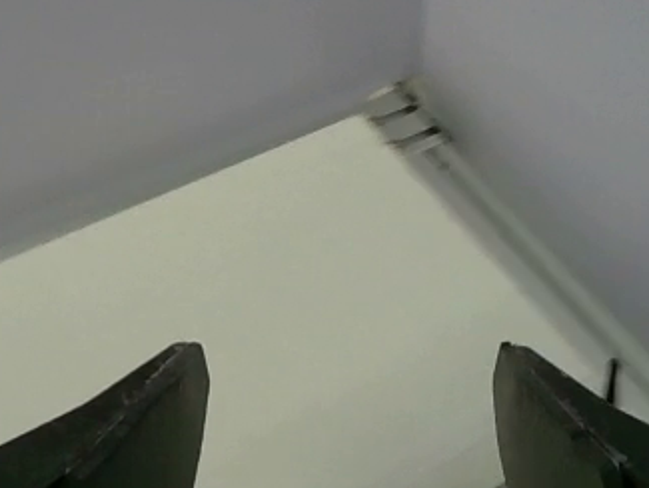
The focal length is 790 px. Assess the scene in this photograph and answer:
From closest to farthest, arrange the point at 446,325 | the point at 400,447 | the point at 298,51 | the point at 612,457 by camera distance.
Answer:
the point at 612,457
the point at 400,447
the point at 446,325
the point at 298,51

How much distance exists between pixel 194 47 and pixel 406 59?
0.175m

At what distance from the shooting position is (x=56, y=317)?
1.556 feet

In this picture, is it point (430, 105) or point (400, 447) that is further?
point (430, 105)

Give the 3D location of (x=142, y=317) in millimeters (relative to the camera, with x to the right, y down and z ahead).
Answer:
(-108, 43, 470)

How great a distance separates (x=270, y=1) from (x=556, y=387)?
1.414ft

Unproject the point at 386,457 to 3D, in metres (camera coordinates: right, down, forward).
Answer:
(0.032, 0.110, 0.405)

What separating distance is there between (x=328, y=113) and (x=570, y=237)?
20.1 cm

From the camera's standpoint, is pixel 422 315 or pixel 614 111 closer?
pixel 614 111

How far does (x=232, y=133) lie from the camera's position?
566mm

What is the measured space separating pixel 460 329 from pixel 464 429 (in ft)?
0.208

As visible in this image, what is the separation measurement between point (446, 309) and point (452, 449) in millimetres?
89

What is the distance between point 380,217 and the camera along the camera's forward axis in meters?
0.511

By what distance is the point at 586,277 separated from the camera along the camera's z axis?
0.505m

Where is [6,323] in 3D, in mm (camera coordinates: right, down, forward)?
(-190, 47, 474)

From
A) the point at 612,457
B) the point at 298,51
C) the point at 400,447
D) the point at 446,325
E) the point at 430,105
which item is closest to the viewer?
the point at 612,457

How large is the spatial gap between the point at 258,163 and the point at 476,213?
0.153 meters

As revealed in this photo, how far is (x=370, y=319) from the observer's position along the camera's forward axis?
0.460m

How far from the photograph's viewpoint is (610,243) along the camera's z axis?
1.569ft

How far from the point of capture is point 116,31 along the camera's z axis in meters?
0.465

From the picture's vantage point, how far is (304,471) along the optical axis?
1.320 feet

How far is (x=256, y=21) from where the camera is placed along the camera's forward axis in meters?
0.508

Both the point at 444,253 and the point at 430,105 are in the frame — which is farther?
the point at 430,105
